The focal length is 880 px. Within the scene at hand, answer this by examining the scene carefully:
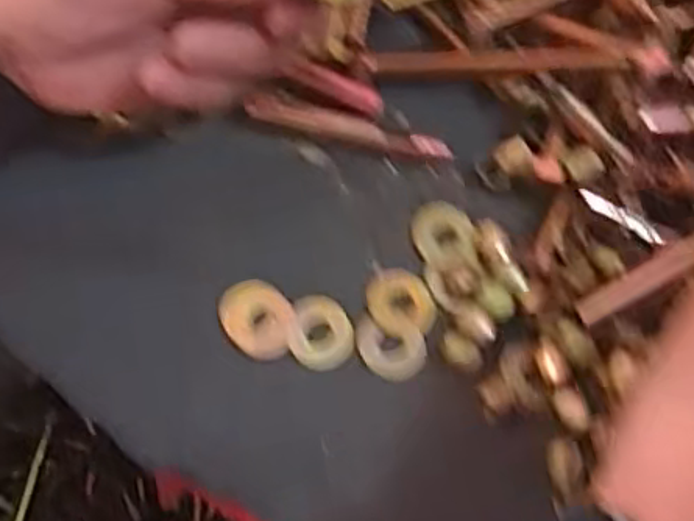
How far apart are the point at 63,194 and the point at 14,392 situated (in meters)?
0.341

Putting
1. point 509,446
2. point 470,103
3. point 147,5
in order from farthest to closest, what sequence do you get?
point 470,103, point 509,446, point 147,5

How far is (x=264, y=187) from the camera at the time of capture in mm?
353

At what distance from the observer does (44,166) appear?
0.343 m

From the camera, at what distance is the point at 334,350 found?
1.091 ft

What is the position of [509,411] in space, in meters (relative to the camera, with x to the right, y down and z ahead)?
(0.060, 0.055, 0.331)

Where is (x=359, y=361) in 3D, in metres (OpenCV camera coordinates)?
(0.005, 0.037, 0.332)

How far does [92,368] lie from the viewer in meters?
0.335

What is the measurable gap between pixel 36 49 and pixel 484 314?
184mm

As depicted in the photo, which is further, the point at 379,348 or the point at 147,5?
the point at 379,348

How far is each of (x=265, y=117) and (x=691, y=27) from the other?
168 mm

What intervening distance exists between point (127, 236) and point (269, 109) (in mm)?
75

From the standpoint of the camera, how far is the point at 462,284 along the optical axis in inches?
13.32

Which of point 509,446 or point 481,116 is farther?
point 481,116

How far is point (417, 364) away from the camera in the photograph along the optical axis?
33.2cm

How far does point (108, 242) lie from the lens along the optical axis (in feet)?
1.131

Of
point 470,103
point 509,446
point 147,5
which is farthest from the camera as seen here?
point 470,103

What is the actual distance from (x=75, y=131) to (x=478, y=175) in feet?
0.531

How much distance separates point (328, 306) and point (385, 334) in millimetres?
24

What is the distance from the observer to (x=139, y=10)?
27.5 cm

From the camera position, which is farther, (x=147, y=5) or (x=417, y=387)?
(x=417, y=387)

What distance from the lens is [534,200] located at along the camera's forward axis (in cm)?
34.6

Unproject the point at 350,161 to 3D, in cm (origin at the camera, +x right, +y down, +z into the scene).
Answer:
(0.1, -4.0, 35.4)
